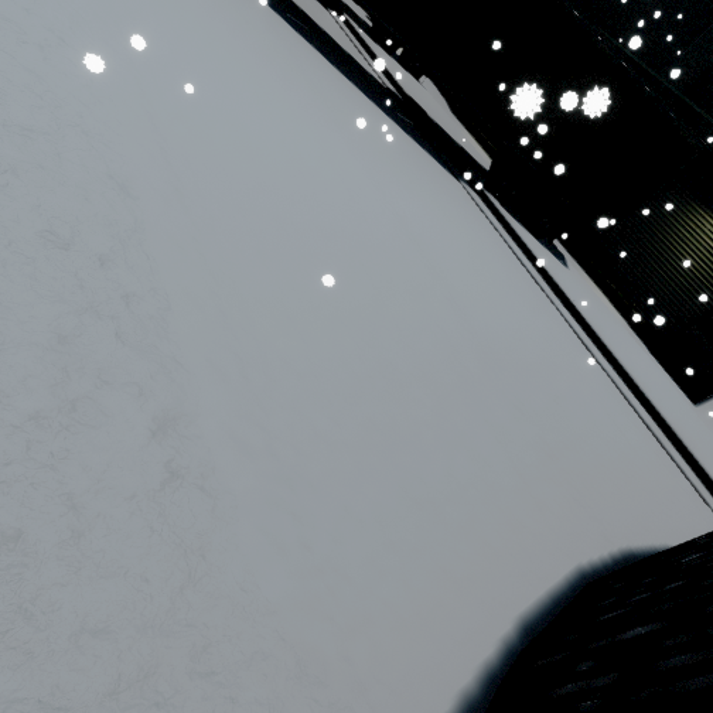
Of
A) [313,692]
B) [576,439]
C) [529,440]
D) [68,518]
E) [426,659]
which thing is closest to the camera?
[68,518]

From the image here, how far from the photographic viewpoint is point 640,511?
589cm

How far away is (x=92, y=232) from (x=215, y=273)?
0.91 meters

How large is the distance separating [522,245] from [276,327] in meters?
8.58

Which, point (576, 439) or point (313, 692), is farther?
point (576, 439)

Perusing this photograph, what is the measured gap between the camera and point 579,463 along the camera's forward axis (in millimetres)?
5730

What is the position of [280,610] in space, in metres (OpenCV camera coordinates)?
(-0.41, 1.40, 2.53)

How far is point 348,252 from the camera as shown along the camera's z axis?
5.59 m

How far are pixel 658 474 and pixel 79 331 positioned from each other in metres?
8.22

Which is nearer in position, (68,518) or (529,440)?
(68,518)

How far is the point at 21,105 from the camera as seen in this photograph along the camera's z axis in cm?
371

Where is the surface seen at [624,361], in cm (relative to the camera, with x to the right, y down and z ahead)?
(570, 10, 919)

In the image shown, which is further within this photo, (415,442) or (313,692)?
(415,442)

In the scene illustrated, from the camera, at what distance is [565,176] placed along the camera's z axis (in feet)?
35.5

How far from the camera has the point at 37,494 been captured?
2163 mm

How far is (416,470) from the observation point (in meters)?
3.84

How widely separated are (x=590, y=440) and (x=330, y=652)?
17.3ft

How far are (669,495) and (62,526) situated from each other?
8.04 metres

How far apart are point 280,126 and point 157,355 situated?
509 centimetres

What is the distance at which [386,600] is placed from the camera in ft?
9.57

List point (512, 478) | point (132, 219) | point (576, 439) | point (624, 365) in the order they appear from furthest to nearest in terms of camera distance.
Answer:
1. point (624, 365)
2. point (576, 439)
3. point (512, 478)
4. point (132, 219)

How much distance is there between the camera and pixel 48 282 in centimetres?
288

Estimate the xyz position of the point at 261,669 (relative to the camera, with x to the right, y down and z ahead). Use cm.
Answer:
(-45, 150, 221)
